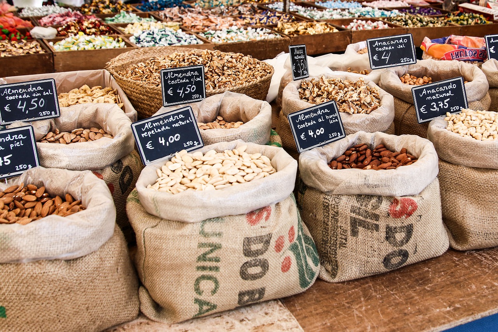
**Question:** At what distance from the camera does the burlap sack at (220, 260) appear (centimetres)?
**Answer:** 142.3 centimetres.

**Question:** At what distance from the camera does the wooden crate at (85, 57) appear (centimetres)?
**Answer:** 240.3 centimetres.

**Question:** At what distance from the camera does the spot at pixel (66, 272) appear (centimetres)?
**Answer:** 134.5 centimetres.

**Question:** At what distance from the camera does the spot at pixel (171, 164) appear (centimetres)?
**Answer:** 155.5 centimetres.

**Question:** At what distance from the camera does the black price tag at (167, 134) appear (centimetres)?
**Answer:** 158.1 centimetres.

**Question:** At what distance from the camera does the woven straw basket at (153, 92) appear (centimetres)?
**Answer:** 184.0 centimetres.

